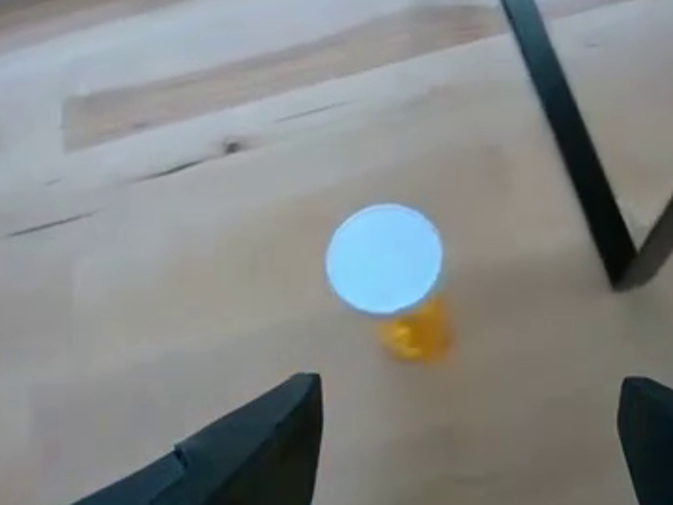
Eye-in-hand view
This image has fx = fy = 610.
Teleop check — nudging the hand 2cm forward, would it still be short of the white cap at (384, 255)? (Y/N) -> Y.
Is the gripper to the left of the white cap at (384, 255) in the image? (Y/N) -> N.
